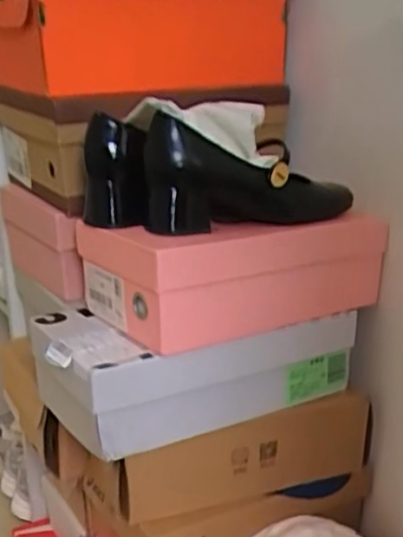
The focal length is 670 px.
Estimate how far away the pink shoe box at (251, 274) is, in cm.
69.5
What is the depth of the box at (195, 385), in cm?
71.1
